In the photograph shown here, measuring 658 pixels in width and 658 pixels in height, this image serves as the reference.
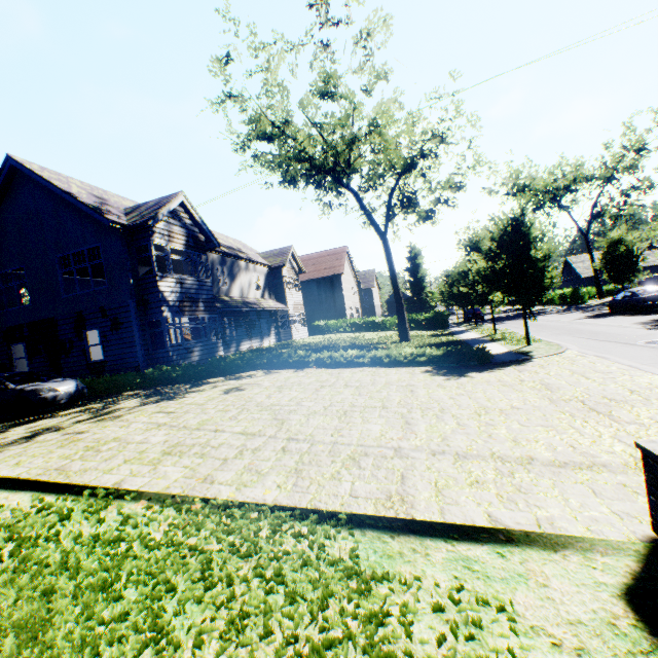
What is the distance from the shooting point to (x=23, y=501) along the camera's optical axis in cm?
482

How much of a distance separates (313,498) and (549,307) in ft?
152

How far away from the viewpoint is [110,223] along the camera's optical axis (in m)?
14.1

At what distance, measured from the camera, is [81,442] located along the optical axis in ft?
22.1

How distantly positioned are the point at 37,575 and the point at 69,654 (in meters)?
1.24

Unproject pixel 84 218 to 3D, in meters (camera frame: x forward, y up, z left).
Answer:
(15.31, 5.14, 11.36)

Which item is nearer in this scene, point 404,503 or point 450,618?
point 450,618

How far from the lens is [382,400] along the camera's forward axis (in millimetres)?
8484

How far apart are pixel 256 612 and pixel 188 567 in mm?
959

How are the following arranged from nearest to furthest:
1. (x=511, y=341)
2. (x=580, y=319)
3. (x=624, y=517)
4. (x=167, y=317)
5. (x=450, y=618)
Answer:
(x=450, y=618) → (x=624, y=517) → (x=167, y=317) → (x=511, y=341) → (x=580, y=319)

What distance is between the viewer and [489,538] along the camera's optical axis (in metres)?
3.44

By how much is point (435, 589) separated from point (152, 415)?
7.75 m

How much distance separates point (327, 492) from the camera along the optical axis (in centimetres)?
426

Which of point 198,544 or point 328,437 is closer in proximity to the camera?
point 198,544

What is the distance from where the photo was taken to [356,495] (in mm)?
4168

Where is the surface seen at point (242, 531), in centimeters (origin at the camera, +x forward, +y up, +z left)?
(375, -230, 99)

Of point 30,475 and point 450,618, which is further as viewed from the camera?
point 30,475

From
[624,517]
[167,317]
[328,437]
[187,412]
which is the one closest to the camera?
[624,517]

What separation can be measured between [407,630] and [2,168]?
75.8ft

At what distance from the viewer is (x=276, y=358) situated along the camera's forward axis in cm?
1516

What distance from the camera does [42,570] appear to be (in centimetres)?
332

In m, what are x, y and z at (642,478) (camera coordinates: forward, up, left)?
(4.14, -1.88, -3.94)

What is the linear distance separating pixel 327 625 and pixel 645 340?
15698 millimetres
